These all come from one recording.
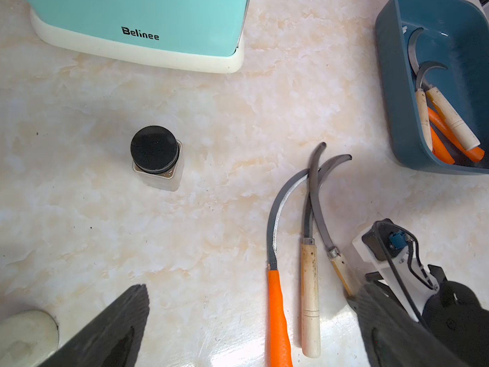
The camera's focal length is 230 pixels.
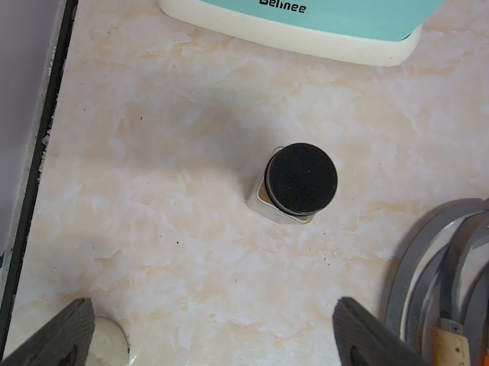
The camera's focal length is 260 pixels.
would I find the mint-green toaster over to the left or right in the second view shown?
Right
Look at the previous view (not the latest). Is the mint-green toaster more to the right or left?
Left
